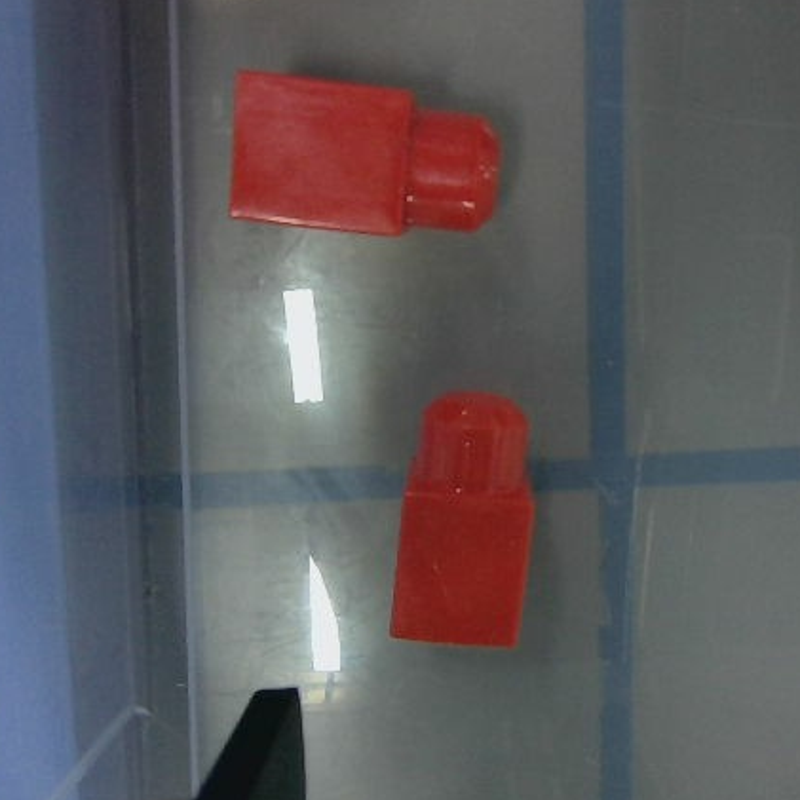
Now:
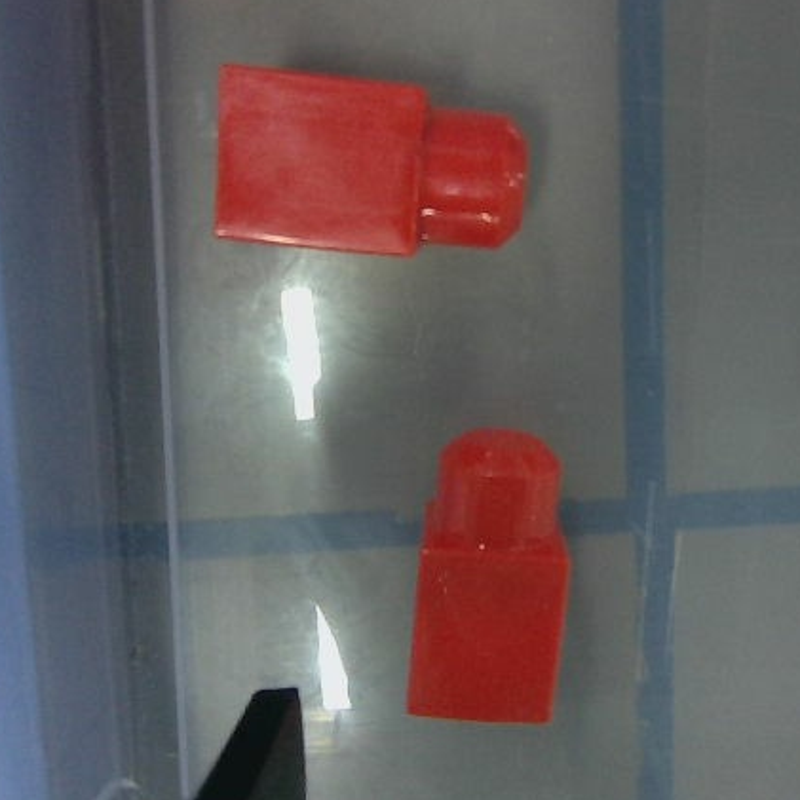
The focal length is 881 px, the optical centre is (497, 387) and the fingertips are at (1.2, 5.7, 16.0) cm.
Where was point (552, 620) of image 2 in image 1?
[517, 555]
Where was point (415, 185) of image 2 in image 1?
[402, 175]
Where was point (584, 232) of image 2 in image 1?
[553, 220]
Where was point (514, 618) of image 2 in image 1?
[485, 552]
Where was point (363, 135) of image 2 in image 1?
[358, 132]
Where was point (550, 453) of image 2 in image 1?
[519, 411]
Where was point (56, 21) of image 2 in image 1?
[92, 32]
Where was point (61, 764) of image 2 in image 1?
[86, 683]
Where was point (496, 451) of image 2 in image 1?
[472, 408]
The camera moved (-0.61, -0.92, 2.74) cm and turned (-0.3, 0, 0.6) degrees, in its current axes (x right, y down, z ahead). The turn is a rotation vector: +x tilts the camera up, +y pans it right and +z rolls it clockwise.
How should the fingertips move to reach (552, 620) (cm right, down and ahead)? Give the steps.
Same point in image 1: (517, 555)
Lens distortion: small
Corrected for the turn = (517, 555) rotated by (0.3, 0, -0.6) degrees = (519, 550)
Parallax in y = 550 - 620 = -70 px
Pixels from centre = 550 - 387 = 163 px
Depth = (focal length · move down - pixels from centre · move ahead) / parallax = (881 · (-0.92) - 163 · 2.74) / (-70) = (-810.52 - 446.62) / (-70) = -1257.14 / (-70) = 18.0 cm
Right of the camera = (x - centre x) · depth / focal length = (552 - 497) · 18.0 / 881 = 1.1 cm
Down from the camera = (y - centre y) · depth / focal length = (620 - 387) · 18.0 / 881 = 4.8 cm
From the fingertips = (right, down, depth) - fingertips = (1.1, 4.8, 18.0) - (1.2, 5.7, 16.0) = (-0.1, -0.9, 2.0) cm
Is that point where the fingertips would close? no
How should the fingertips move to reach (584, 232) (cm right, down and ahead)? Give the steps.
Same point in image 1: (553, 220)
Lens distortion: small
Corrected for the turn = (553, 220) rotated by (0.3, 0, -0.6) degrees = (551, 215)
Parallax in x = 551 - 584 = -33 px
Pixels from centre = 551 - 497 = 54 px
Depth = (focal length · move right - pixels from centre · move ahead) / parallax = (881 · (-0.61) - 54 · 2.74) / (-33) = (-537.41 - 147.96) / (-33) = -685.37 / (-33) = 20.8 cm
Right of the camera = (x - centre x) · depth / focal length = (584 - 497) · 20.8 / 881 = 2.1 cm
Down from the camera = (y - centre y) · depth / focal length = (232 - 387) · 20.8 / 881 = -3.7 cm
From the fingertips = (right, down, depth) - fingertips = (2.1, -3.7, 20.8) - (1.2, 5.7, 16.0) = (0.9, -9.4, 4.8) cm
Is that point where the fingertips would close? no
